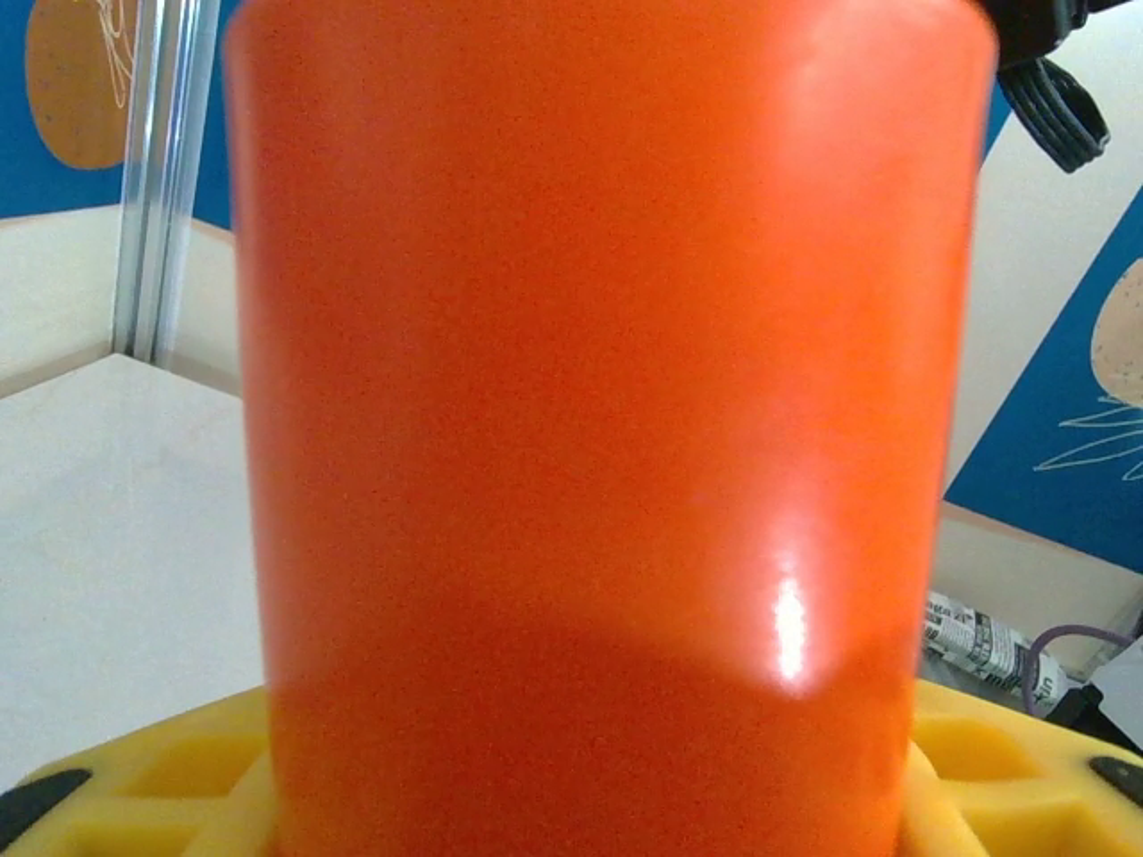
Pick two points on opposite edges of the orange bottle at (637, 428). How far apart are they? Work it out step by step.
Real span ≈ 5.4 cm
Edge pixels: (249, 428), (945, 428)
Span in the image = 945 − 249 = 696 px
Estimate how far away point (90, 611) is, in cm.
37.9
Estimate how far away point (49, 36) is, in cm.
47.4
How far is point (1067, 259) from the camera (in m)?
0.560
